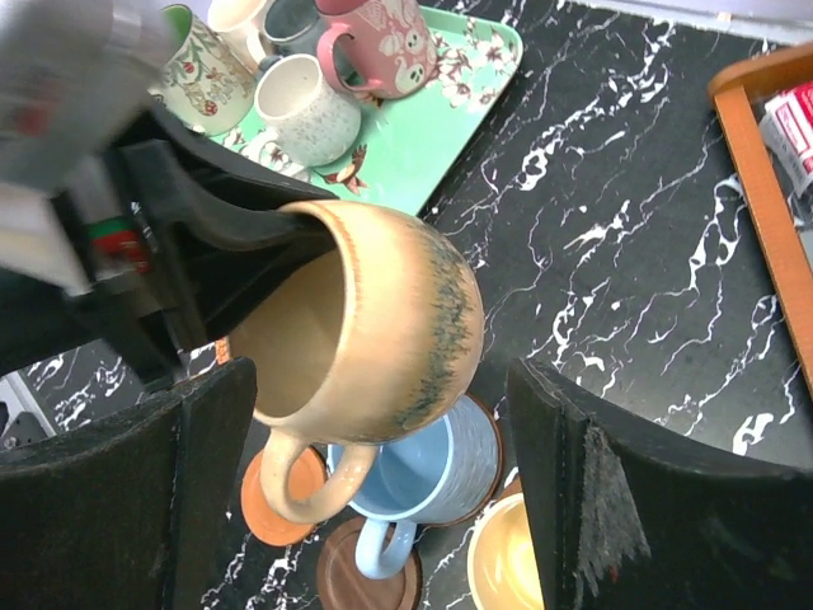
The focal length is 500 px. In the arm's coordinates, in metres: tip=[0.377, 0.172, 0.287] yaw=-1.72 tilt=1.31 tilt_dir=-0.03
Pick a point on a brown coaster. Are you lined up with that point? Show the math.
Brown coaster: at (343, 587)
Going straight down, the gripper lands at: (416, 388)
Gap right in the image ≈ -0.156 m
Gap up in the image ≈ -0.090 m
Image right, in the arm's axes = (cos(yaw), sin(yaw)) = (cos(-1.72), sin(-1.72)) = (-0.149, -0.989)
Image up, in the arm's axes = (-sin(yaw), cos(yaw)) = (0.989, -0.149)
Move = gap right · image right + gap up · image up = -0.156 · (-0.149, -0.989) + (-0.090) · (0.989, -0.149) = (-0.066, 0.168) m
New position = tip + move = (0.377, 0.172) + (-0.066, 0.168) = (0.311, 0.340) m
Length of the move = √((-0.066)² + 0.168²) = 0.180 m
Lined up (within 0.02 m)? 0.180 ≥ 0.02, so no
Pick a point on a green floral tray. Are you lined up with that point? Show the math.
Green floral tray: at (413, 136)
Going straight down, the gripper lands at: (416, 388)
Gap right in the image ≈ -0.082 m
Gap up in the image ≈ 0.323 m
Image right, in the arm's axes = (cos(yaw), sin(yaw)) = (cos(-1.72), sin(-1.72)) = (-0.149, -0.989)
Image up, in the arm's axes = (-sin(yaw), cos(yaw)) = (0.989, -0.149)
Move = gap right · image right + gap up · image up = -0.082 · (-0.149, -0.989) + 0.323 · (0.989, -0.149) = (0.332, 0.033) m
New position = tip + move = (0.377, 0.172) + (0.332, 0.033) = (0.709, 0.205) m
Length of the move = √(0.332² + 0.033²) = 0.334 m
Lined up (within 0.02 m)? 0.334 ≥ 0.02, so no
